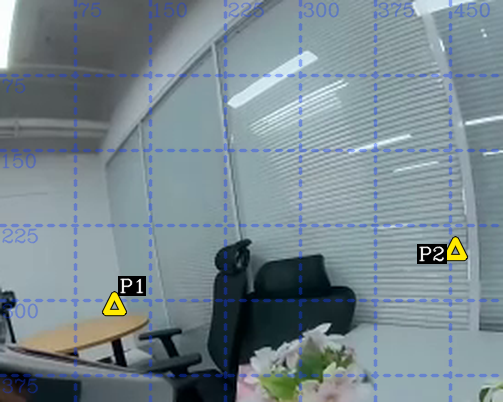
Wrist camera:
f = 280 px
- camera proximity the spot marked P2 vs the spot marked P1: The spot marked P2.
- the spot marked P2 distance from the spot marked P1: 136.2 in.
